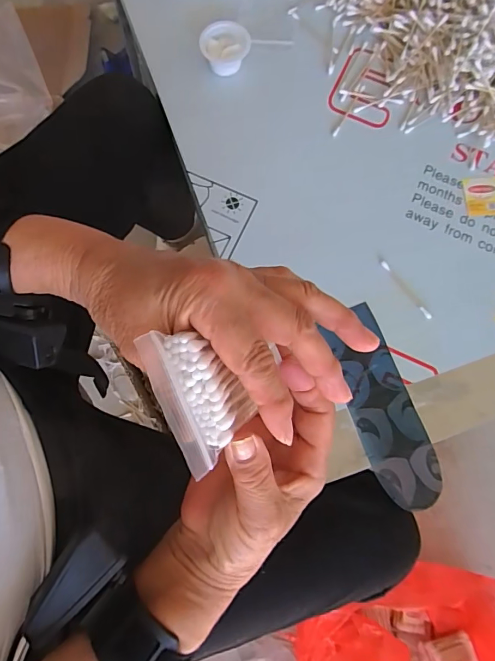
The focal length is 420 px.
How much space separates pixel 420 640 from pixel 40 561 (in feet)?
2.459

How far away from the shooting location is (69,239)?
0.740 feet

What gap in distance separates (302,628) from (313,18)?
31.09 inches

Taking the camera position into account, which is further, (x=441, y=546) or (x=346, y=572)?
(x=441, y=546)

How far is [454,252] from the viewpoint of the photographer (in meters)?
0.451

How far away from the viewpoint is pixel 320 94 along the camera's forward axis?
47.6cm

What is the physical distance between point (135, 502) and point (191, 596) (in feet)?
0.406

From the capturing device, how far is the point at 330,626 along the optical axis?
1.963 ft

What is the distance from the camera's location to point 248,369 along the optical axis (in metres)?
0.196

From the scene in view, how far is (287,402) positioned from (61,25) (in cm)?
119.3

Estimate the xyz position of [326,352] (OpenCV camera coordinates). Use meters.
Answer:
(0.040, 0.011, 0.221)

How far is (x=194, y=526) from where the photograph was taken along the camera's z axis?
25.5 centimetres

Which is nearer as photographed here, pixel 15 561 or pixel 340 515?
pixel 15 561

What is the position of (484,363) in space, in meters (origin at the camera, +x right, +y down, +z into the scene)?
(0.230, 0.031, 0.429)

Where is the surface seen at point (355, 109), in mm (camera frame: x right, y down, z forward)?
(119, -245, 474)

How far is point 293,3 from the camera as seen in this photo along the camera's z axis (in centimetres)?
49.8

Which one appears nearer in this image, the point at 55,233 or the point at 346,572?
the point at 55,233

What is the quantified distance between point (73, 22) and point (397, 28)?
0.881 m

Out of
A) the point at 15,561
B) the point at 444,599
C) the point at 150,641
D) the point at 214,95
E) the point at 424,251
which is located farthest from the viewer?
the point at 444,599

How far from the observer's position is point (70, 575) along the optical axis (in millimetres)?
235

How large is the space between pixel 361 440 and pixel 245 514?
217 millimetres

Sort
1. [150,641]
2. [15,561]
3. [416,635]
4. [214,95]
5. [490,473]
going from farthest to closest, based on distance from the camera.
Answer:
[490,473] → [416,635] → [214,95] → [15,561] → [150,641]

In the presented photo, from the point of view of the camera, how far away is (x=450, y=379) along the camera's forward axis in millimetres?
424
